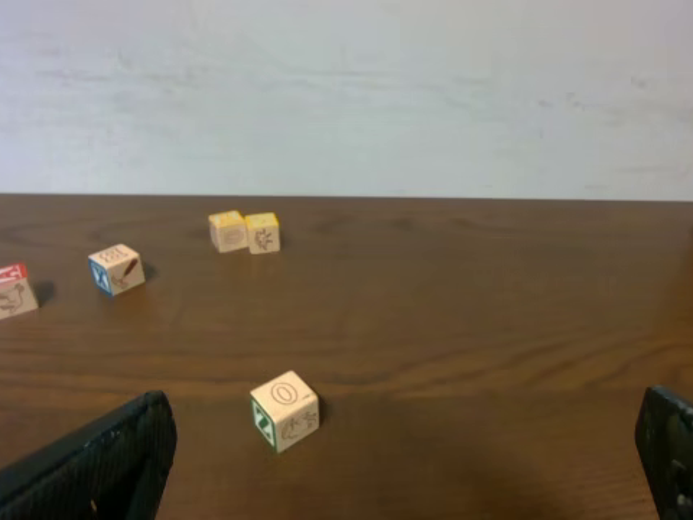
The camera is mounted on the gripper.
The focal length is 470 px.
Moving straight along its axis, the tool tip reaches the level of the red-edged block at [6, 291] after 24.3 cm.
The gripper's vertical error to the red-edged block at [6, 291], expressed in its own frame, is 10.2 cm down.
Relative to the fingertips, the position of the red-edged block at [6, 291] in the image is higher.
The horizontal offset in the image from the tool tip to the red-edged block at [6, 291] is 30.4 cm left.
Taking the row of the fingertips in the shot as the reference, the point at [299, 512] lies below it.
